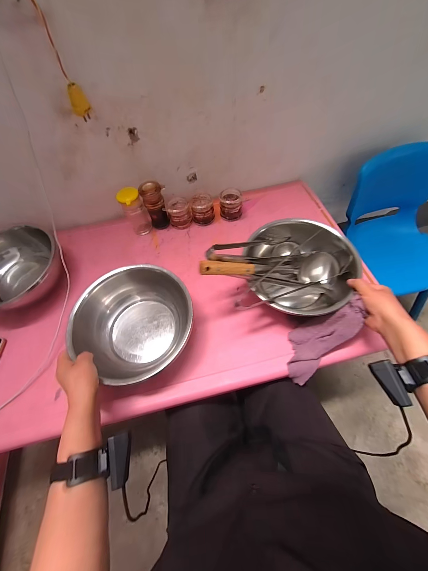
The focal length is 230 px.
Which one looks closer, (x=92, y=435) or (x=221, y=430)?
(x=92, y=435)

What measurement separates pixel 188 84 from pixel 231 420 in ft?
2.50

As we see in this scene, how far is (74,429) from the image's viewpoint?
35.5 cm

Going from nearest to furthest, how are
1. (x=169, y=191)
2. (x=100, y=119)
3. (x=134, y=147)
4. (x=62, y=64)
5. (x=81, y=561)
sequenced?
1. (x=81, y=561)
2. (x=62, y=64)
3. (x=100, y=119)
4. (x=134, y=147)
5. (x=169, y=191)

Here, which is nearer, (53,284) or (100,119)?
(100,119)

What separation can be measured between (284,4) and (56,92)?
0.48m

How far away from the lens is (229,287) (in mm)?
601

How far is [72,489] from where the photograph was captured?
0.31m

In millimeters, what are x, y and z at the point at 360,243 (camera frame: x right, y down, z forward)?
(634, -180, 991)

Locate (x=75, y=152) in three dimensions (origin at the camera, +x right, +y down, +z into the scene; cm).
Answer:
(-34.8, -33.3, 57.3)

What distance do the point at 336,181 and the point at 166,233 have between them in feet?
2.12

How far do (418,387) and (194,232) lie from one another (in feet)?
1.97

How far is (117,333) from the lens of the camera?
55.1 cm

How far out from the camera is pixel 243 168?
69.7cm

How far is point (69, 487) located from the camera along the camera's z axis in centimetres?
31.2

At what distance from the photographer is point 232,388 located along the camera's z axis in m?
0.49

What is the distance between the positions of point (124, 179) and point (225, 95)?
343 millimetres

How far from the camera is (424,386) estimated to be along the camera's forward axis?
13.25 inches

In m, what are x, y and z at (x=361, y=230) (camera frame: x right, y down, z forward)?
(0.637, -0.236, 0.988)

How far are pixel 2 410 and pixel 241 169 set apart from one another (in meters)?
0.85

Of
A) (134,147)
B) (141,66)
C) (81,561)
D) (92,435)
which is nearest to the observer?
(81,561)

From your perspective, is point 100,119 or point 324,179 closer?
point 100,119

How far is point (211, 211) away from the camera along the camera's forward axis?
2.252ft
